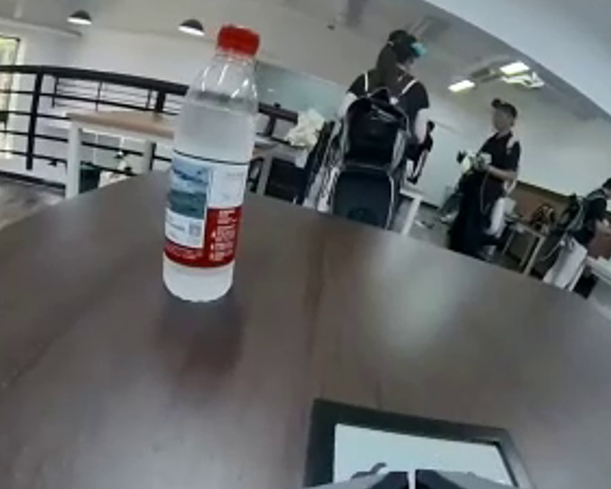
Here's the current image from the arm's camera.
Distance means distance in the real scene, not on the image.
The spot at pixel [538, 329] and the spot at pixel [564, 124] are 532 cm apart.
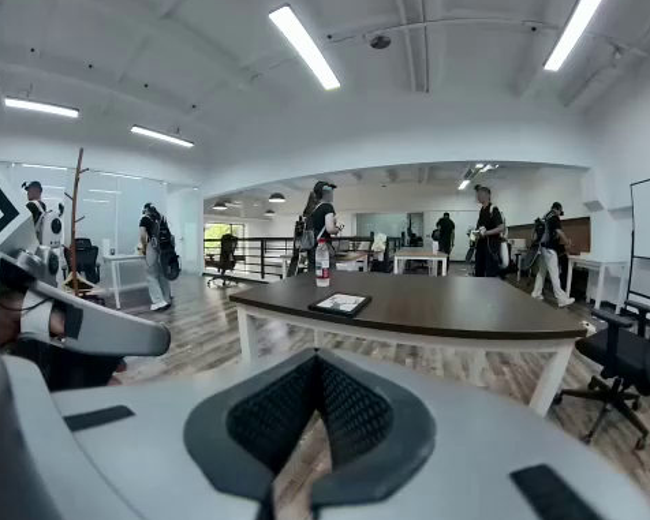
The spot at pixel [271, 73] and the spot at pixel [396, 101] are 207 cm apart.
